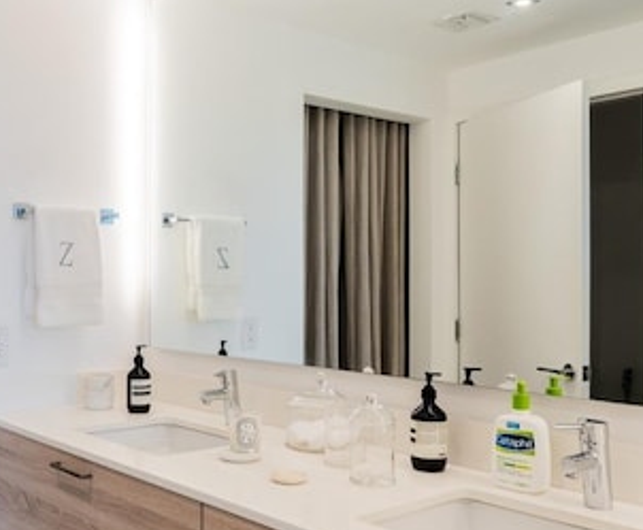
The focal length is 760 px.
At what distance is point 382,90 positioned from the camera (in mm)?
1936

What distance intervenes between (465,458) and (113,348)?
1397mm

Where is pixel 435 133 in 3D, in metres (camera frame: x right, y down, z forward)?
(0.27, -0.31, 1.80)

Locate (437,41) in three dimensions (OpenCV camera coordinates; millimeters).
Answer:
(269, -516, 1791)

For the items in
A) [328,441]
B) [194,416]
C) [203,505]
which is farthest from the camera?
[194,416]

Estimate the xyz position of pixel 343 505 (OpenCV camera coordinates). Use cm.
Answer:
(4, 43, 133)

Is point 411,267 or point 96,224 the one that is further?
point 96,224

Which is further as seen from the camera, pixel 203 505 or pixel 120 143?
pixel 120 143

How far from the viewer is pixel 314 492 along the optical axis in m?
1.43

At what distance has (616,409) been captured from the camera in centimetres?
144

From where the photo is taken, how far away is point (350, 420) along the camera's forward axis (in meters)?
1.68

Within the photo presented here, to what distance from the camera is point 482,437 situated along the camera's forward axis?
159cm

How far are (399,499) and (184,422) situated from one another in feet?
3.29

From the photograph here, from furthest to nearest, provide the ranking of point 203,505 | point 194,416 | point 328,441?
point 194,416
point 328,441
point 203,505

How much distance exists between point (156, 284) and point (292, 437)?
1.00 metres

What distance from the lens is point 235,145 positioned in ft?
7.82

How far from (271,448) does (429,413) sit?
465 mm

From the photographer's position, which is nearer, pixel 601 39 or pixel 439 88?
pixel 601 39

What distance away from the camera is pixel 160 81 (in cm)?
262

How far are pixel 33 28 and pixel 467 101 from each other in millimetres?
1455

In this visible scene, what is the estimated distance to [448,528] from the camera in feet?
4.60

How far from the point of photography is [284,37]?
7.34 ft

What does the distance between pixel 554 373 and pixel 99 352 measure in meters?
1.57
